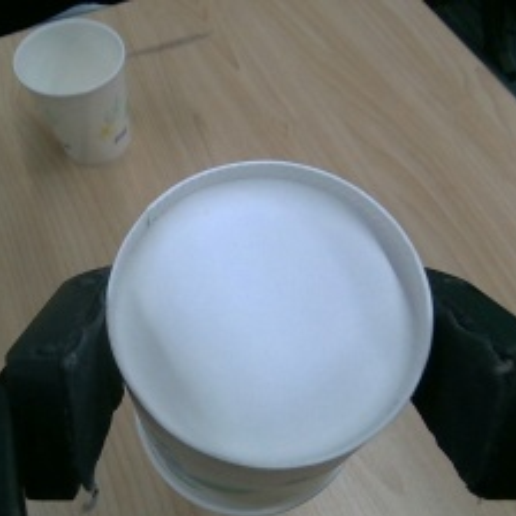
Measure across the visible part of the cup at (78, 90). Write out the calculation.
Actual size ≈ 6.4 cm
Endpoints: (44, 113), (123, 62)
Size in the image = √((123 − 44)² + (113 − 62)²) = 94 px
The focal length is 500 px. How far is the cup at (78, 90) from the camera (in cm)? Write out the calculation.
Depth = focal length × actual size ÷ size in the image = 500 × 6.4 ÷ 94 = 34.0 cm
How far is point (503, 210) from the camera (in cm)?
36.1
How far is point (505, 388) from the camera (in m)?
0.07
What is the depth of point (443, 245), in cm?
34.8
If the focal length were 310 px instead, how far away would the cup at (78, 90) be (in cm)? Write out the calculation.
Depth = focal length × actual size ÷ size in the image = 310 × 6.4 ÷ 94 = 21.1 cm
